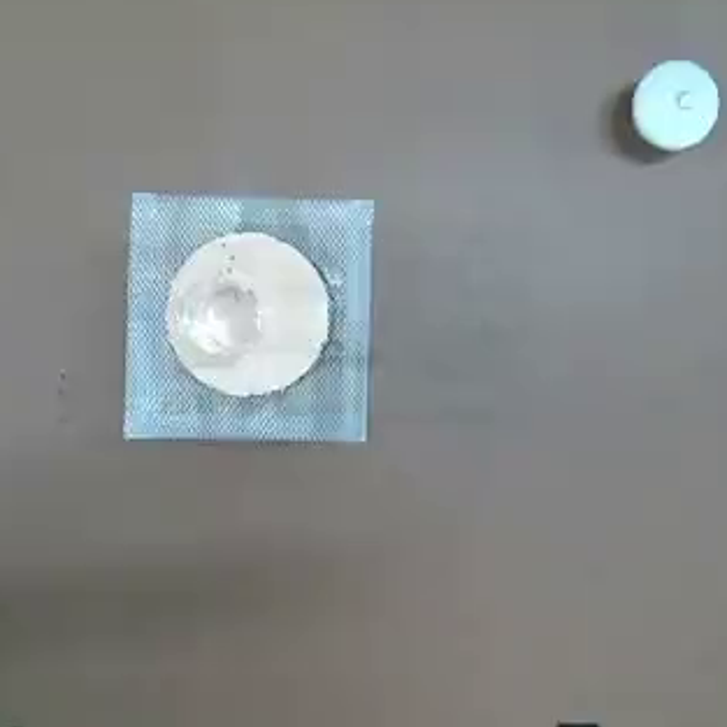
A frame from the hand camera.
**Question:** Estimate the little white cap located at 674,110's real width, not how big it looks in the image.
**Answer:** About 5.1 cm

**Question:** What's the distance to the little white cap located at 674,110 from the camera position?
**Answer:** About 53.9 cm

